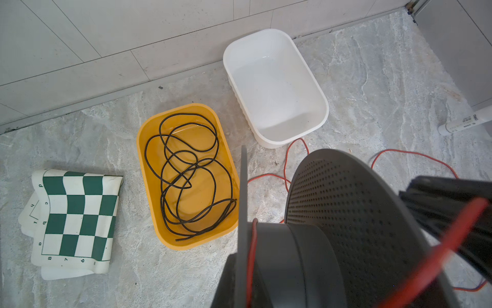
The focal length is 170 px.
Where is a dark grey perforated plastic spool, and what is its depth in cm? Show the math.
Position in the image: (340, 198)
Edge pixels: (304, 159), (398, 284)
Span in pixels = √((398 − 304)² + (284 − 159)²) = 156 px
Physical span ≈ 10.4 cm
Depth = focal length × physical span ÷ span in pixels = 170 × 10.4 ÷ 156 = 11.3 cm
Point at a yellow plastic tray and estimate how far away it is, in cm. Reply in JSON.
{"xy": [197, 196], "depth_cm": 36.8}
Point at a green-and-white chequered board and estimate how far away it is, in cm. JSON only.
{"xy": [77, 197], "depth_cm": 35.4}
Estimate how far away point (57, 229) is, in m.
0.35
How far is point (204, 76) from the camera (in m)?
0.44
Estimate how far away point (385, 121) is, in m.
0.41
